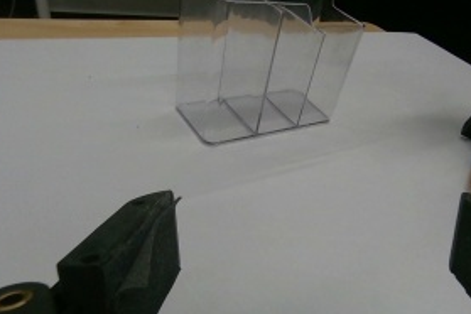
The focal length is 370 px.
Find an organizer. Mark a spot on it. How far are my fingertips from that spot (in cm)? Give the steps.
Where the fingertips would meet: pixel (312, 217), depth ≈ 11.2 cm
Organizer: pixel (269, 43), depth ≈ 23.3 cm
Ahead = object depth - fingertip depth = 23.3 - 11.2 = 12.1 cm
Right of the fingertips ≈ -1.6 cm
Down from the fingertips ≈ -10.4 cm
Total distance = √(ahead² + right² + down²) = √(12.1² + (-1.6)² + (-10.4)²) = 16.0 cm
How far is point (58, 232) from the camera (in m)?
0.18
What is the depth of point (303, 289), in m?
0.19
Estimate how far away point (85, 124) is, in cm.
25.2
